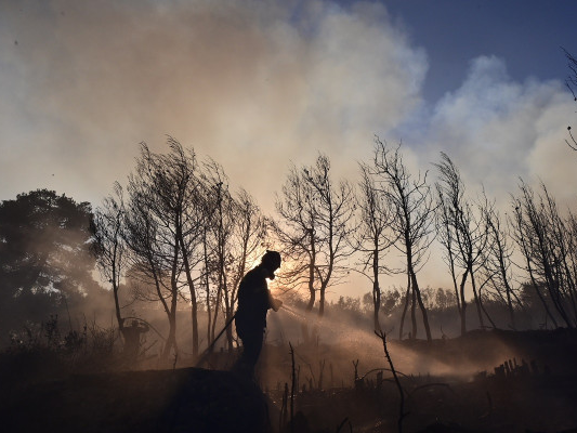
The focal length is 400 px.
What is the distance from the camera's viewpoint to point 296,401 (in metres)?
7.69

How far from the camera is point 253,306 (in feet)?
23.1

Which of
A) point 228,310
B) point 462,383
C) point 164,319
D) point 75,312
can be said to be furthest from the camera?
point 164,319

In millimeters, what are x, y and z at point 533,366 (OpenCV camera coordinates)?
(5688, 3488, 9186)

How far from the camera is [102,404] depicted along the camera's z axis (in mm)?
5089

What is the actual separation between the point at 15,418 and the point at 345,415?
494 centimetres

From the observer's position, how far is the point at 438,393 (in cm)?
802

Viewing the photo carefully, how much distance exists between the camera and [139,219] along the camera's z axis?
62.6ft

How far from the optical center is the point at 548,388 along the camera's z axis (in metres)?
7.99

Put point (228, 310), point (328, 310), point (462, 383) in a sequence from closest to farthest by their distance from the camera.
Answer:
point (462, 383) → point (228, 310) → point (328, 310)

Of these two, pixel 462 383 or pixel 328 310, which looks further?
pixel 328 310

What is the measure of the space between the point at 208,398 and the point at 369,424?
9.17 ft

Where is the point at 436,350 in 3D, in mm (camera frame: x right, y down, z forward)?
(6449, 5817, 17218)

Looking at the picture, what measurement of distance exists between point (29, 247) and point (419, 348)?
3160 cm

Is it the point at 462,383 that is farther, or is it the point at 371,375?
the point at 371,375

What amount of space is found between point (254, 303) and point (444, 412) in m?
3.78

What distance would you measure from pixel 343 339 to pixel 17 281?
2715cm

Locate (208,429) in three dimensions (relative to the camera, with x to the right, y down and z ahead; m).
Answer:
(-1.00, 2.66, 4.98)

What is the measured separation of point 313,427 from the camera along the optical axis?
21.2 feet

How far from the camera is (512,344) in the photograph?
15896 mm

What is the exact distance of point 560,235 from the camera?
83.9 feet

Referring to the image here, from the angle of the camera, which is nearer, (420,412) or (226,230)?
(420,412)

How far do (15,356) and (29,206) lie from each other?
96.8 ft
